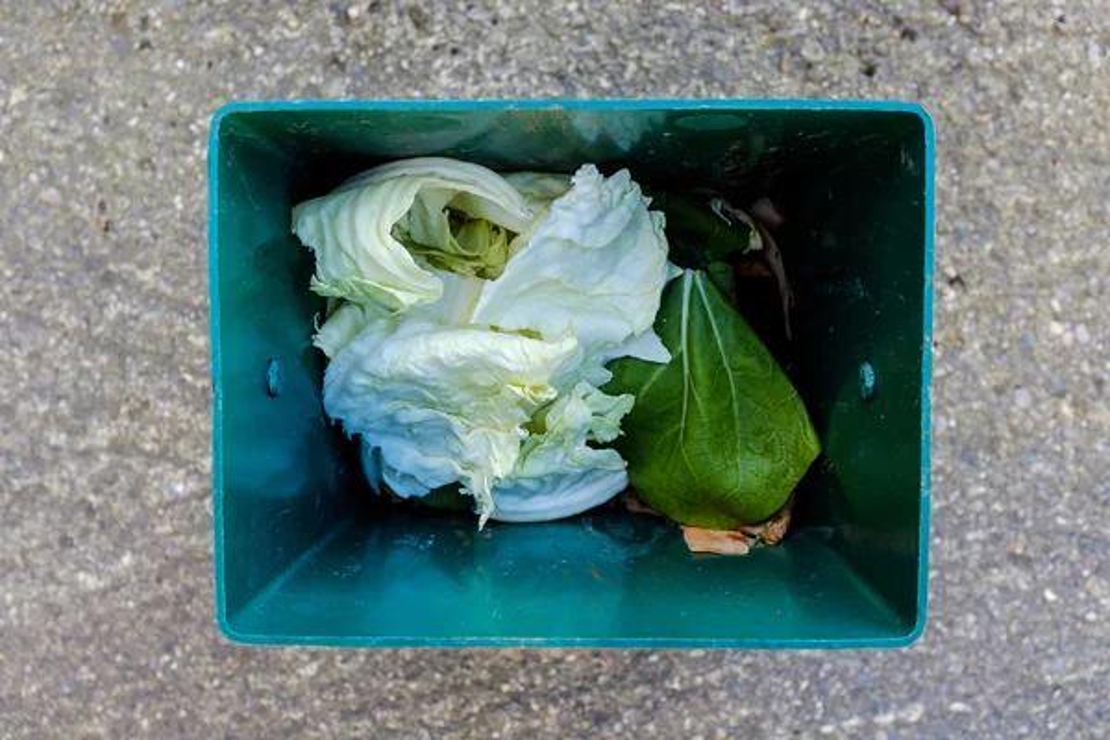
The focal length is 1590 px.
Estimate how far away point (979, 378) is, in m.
0.763
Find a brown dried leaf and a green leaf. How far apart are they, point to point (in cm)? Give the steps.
Brown dried leaf: at (716, 541), depth ≈ 66.7 cm
Green leaf: at (711, 415), depth ≈ 65.5 cm
Gap across the image ≈ 5.3 cm
Depth gap = 66.7 - 65.5 = 1.2 cm
Total distance = √(gap across the image² + depth gap²) = √(5.3² + 1.2²) = 5.4 cm
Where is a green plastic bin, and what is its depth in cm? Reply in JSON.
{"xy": [598, 555], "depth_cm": 65.6}
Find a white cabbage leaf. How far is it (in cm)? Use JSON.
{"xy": [443, 400], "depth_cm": 63.3}
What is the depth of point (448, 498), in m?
0.685
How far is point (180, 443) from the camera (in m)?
0.773
